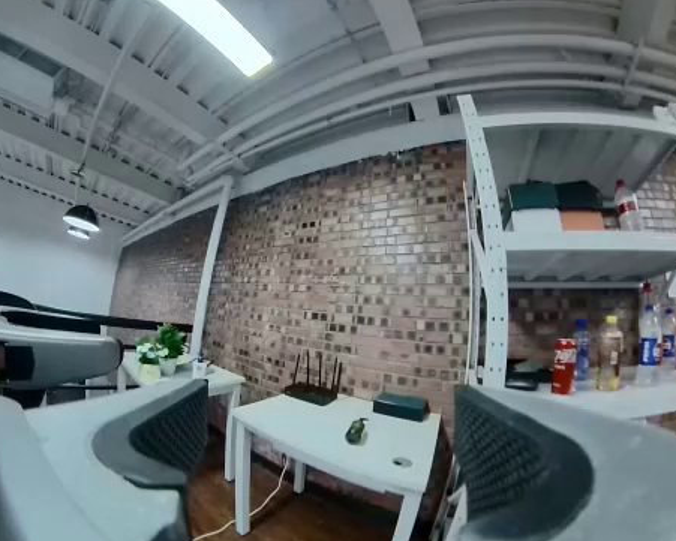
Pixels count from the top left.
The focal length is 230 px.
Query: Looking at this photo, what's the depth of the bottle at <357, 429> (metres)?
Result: 0.702 metres
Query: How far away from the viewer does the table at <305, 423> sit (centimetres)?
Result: 80.8 centimetres
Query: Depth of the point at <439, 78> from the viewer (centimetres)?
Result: 102.9 centimetres
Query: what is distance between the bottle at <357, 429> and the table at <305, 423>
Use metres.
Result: 0.235 metres
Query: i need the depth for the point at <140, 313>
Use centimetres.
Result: 288.8 centimetres
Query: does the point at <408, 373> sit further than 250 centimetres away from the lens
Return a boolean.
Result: false
